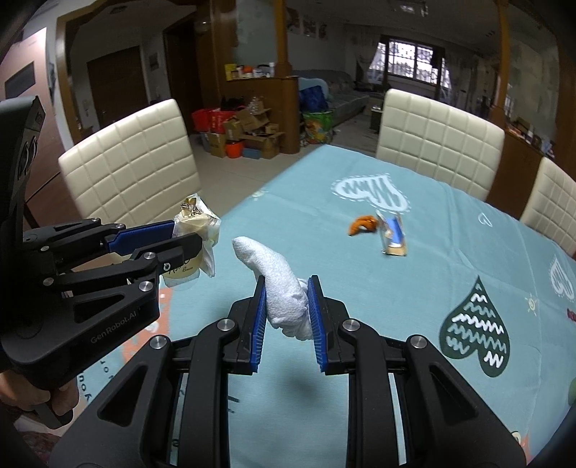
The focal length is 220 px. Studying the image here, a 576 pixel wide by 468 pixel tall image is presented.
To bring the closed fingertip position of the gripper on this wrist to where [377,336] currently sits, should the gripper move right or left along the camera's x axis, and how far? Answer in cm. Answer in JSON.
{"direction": "right", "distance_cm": 3.2}

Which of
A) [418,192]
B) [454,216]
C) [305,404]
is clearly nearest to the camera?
[305,404]

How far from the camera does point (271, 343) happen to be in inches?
8.94

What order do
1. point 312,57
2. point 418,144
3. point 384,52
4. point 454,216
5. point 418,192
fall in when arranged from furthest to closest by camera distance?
point 384,52, point 312,57, point 418,144, point 418,192, point 454,216

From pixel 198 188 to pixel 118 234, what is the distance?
0.61m

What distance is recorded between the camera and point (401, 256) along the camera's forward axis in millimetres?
310

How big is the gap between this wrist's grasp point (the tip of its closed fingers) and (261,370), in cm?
13.8

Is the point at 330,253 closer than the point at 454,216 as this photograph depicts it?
Yes

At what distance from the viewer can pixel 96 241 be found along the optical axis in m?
0.11

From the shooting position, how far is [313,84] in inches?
91.65

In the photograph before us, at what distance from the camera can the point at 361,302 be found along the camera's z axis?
0.26 meters

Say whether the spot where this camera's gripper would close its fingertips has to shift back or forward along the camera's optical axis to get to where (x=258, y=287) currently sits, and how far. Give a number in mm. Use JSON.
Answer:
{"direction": "back", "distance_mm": 25}

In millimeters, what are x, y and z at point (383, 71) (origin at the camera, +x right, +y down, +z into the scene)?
(2433, -4022, 4161)

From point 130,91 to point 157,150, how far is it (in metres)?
3.88

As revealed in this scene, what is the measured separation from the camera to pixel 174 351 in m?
0.07

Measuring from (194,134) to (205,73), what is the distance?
4.227ft

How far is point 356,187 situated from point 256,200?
0.21 meters

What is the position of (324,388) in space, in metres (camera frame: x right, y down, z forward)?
(0.038, 0.164, 0.185)

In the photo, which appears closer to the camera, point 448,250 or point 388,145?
point 448,250

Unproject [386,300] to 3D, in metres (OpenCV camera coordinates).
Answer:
(0.129, 0.091, 0.259)

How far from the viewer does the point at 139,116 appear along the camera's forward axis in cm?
45.4

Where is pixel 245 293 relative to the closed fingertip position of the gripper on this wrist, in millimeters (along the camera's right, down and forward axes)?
(-56, 45, 148)

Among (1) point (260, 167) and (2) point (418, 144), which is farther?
(1) point (260, 167)

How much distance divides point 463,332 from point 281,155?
2369 millimetres

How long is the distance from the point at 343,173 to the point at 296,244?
0.25 metres

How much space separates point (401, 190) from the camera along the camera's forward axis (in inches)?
17.41

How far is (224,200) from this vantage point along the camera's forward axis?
177.6 cm
